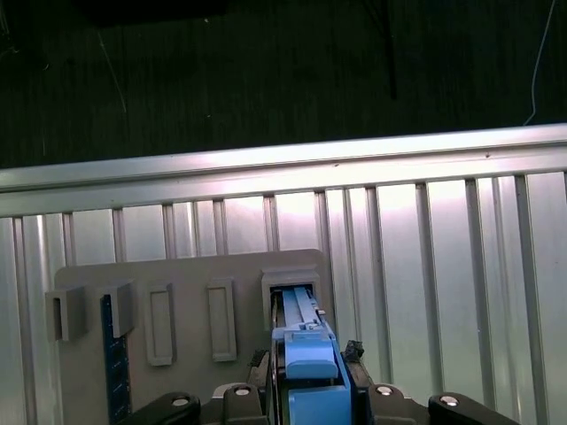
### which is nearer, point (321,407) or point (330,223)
It's point (321,407).

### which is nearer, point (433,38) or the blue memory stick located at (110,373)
It's the blue memory stick located at (110,373).

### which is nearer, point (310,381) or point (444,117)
It's point (310,381).

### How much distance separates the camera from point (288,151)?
The depth is 27.2 cm.

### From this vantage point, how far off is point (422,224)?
Around 27.3 cm.

